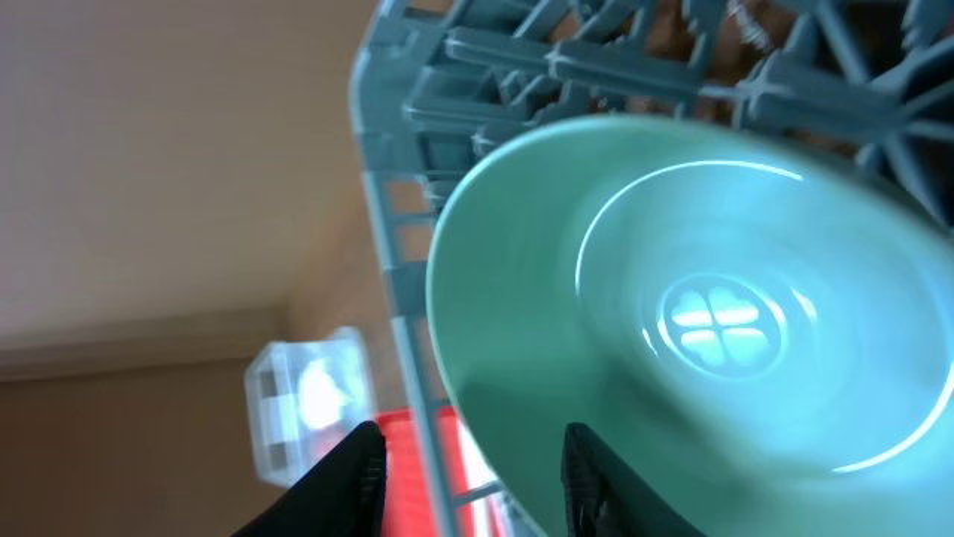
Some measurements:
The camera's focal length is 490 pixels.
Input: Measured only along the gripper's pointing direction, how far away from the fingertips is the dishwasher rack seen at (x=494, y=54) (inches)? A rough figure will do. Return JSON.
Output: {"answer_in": 7}
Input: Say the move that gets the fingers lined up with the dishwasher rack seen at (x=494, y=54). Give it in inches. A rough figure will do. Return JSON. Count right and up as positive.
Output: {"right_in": 0, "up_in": 3}
